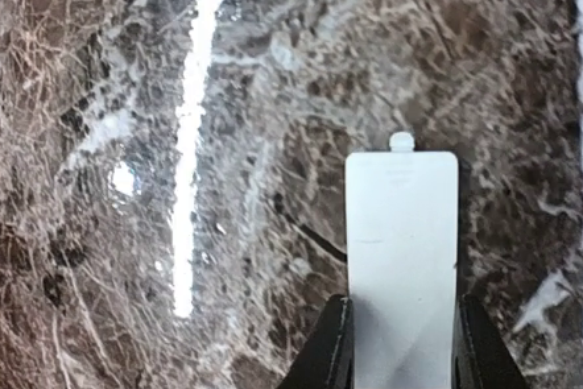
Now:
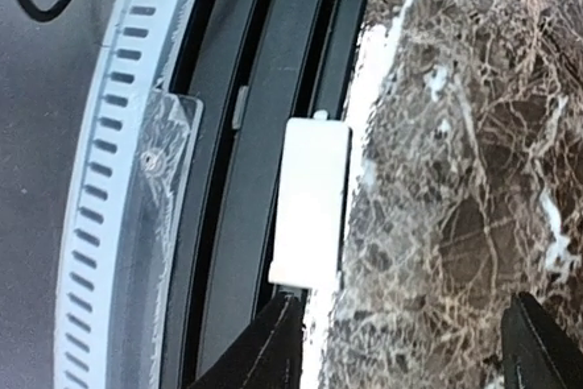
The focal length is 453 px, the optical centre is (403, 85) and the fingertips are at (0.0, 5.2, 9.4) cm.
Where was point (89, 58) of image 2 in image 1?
out of view
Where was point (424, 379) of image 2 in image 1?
[13, 143]
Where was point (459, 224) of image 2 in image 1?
out of view
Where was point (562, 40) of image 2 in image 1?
out of view
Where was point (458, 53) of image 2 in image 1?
out of view
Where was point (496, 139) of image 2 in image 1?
out of view
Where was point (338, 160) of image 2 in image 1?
out of view
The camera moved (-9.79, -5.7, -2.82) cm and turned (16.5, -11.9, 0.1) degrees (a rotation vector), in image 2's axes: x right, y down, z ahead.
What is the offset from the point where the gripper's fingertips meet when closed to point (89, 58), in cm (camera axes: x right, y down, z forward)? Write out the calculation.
Same point in image 1: out of view, so can't triangulate
Depth by eye ≈ 18.7 cm
Right of the camera ≈ -15.6 cm
Down from the camera ≈ -1.3 cm
From the fingertips = (right, down, depth) - fingertips = (-15.6, -1.3, 18.7) - (0.0, 5.2, 9.4) = (-15.6, -6.5, 9.3) cm
Is that point where the fingertips would close? no
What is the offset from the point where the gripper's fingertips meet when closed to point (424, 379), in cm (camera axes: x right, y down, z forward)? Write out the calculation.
Same point in image 1: (13, 143)
Lens distortion: too large to triangulate
Depth by eye ≈ 13.7 cm
Right of the camera ≈ 0.7 cm
Down from the camera ≈ 10.4 cm
From the fingertips = (right, down, depth) - fingertips = (0.7, 10.4, 13.7) - (0.0, 5.2, 9.4) = (0.7, 5.2, 4.3) cm
Is that point where the fingertips would close? no
